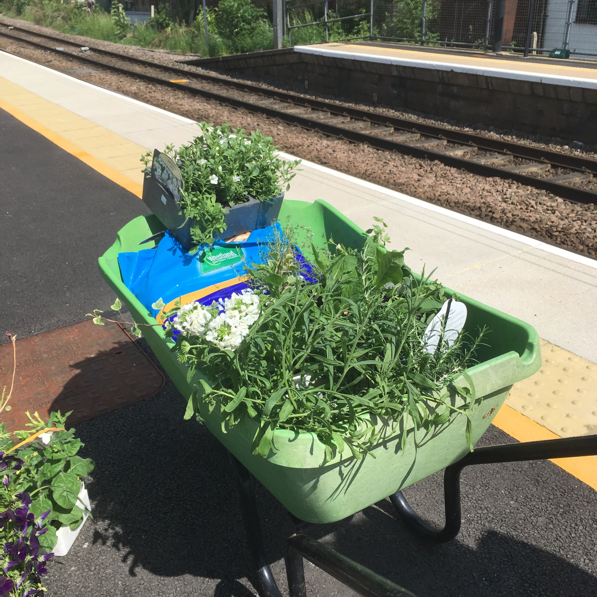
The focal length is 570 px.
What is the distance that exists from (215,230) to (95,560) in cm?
157

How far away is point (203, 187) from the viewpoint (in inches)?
114

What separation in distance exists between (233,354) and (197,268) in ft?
4.21

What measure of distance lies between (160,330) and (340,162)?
658 centimetres

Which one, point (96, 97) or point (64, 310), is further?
point (96, 97)

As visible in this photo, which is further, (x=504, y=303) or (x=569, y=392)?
(x=504, y=303)

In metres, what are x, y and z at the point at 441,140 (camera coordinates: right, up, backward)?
(2.25, 2.48, -9.01)

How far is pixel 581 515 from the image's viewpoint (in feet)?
8.48

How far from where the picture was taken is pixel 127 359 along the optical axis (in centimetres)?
376

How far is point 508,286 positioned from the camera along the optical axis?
4445 mm

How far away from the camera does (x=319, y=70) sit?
14.0 m

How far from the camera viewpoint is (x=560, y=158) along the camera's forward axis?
7.89 meters

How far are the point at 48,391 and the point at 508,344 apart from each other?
8.84 ft

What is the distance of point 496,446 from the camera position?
178cm

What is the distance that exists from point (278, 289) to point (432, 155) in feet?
22.7

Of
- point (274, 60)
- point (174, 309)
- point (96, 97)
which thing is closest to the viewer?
point (174, 309)

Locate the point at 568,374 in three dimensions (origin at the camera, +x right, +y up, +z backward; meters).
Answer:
(1.62, -0.46, -3.44)

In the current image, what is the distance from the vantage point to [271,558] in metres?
2.43

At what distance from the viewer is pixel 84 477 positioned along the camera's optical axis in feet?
9.32

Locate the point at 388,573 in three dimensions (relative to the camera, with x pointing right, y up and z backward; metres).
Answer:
(0.37, -1.13, -2.35)

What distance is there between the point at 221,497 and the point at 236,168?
65.4 inches

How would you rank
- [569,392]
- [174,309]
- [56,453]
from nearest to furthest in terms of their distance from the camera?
[174,309]
[56,453]
[569,392]

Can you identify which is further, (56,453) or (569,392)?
(569,392)
